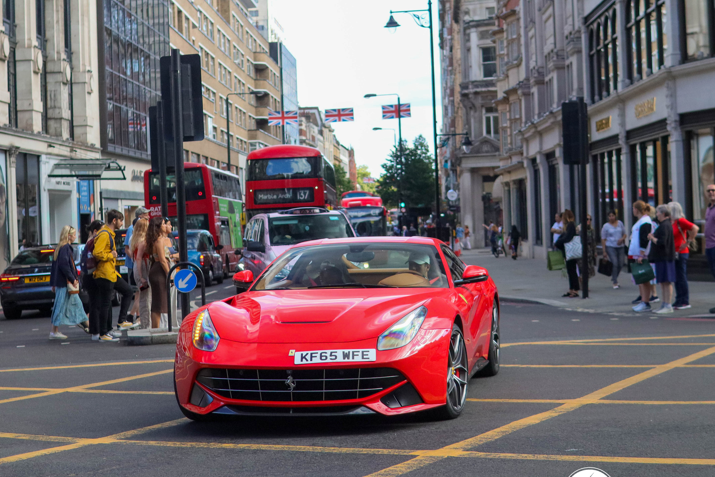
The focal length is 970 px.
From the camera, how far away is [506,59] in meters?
50.5

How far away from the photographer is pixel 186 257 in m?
12.9

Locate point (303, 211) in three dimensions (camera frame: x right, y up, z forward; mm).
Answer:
(-1198, 607, 21419)

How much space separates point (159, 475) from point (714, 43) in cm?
1897

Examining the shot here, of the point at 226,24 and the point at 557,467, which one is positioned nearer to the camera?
the point at 557,467

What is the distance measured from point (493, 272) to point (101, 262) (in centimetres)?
1783

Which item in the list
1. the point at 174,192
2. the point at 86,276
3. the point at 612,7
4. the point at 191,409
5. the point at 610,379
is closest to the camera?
the point at 191,409

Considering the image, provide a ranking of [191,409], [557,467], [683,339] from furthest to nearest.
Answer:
[683,339], [191,409], [557,467]

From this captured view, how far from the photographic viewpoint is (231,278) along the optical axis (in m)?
33.5

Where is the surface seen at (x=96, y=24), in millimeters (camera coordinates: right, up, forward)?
(-12676, 10376, 46644)

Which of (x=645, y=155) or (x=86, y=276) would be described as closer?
(x=86, y=276)

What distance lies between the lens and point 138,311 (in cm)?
1429

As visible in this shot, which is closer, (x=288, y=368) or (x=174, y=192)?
(x=288, y=368)

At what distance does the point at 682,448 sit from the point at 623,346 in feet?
18.5

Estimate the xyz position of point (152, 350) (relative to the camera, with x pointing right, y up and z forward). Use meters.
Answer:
(-2.59, -1.41, 12.17)

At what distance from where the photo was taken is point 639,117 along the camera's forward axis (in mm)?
24753

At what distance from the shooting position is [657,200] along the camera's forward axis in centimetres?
2422

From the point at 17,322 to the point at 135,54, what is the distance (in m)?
37.2

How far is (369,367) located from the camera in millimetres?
6025

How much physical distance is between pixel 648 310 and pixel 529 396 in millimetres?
8679

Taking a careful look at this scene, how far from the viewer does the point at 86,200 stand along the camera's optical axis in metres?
43.7

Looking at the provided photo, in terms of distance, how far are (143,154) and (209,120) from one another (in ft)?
58.4

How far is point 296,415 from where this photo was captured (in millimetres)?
6038
